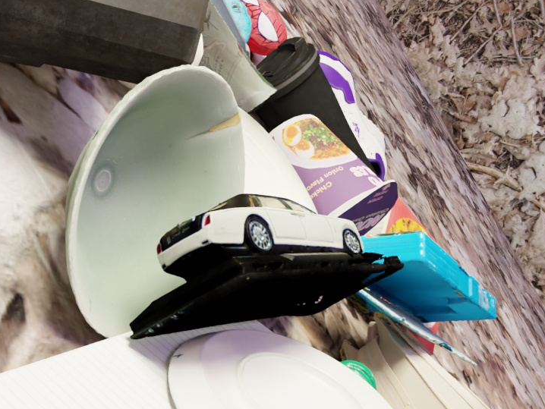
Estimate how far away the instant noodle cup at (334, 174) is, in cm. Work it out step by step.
Endpoints: (274, 129), (383, 219)
Real span ≈ 14.8 cm
Span in pixels = √((383 − 274)² + (219 − 129)²) = 141 px
Focal length ≈ 700 px
Distance from the camera = focal length × real span ÷ span in pixels = 700 × 14.8 ÷ 141 = 73.5 cm
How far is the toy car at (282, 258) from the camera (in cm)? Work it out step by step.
Endpoints: (145, 308), (396, 272)
Real span ≈ 16.5 cm
Span in pixels = √((396 − 145)² + (308 − 272)²) = 254 px
Distance from the camera = focal length × real span ÷ span in pixels = 700 × 16.5 ÷ 254 = 45.5 cm
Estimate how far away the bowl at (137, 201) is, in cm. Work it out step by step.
Endpoints: (225, 81), (77, 305)
Real span ≈ 16.7 cm
Span in pixels = √((225 − 77)² + (305 − 81)²) = 268 px
Distance from the camera = focal length × real span ÷ span in pixels = 700 × 16.7 ÷ 268 = 43.6 cm
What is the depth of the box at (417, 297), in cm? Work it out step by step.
Endpoints: (363, 248), (496, 318)
Real span ≈ 14.8 cm
Span in pixels = √((496 − 363)² + (318 − 248)²) = 150 px
Distance from the camera = focal length × real span ÷ span in pixels = 700 × 14.8 ÷ 150 = 69.1 cm
